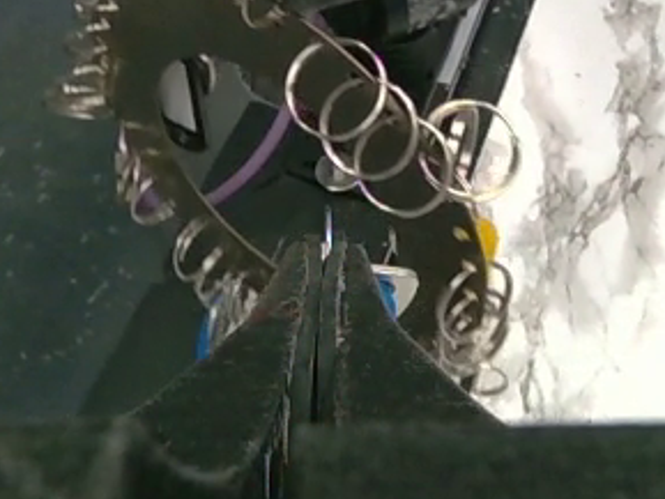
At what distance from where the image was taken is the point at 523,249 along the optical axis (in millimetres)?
549

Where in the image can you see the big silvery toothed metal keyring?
(143, 47)

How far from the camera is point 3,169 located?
585 millimetres

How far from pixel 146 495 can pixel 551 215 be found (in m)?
0.539

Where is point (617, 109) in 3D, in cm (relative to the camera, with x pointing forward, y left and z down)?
(60.2, -19.4, -9.6)

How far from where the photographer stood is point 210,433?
0.078 meters

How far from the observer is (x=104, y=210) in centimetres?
56.7

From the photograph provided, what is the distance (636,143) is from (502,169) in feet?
0.304

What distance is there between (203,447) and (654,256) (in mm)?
513

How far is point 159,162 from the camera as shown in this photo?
23.6cm

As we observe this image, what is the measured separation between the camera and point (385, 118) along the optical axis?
0.640ft

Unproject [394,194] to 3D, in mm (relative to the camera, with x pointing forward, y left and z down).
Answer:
(206, -14, -13)

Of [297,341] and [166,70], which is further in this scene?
[166,70]

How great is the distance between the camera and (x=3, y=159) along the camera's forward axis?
588 millimetres

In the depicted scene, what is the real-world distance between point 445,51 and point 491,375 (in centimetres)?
23.0

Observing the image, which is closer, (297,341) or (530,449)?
(530,449)

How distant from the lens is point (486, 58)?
0.629 metres
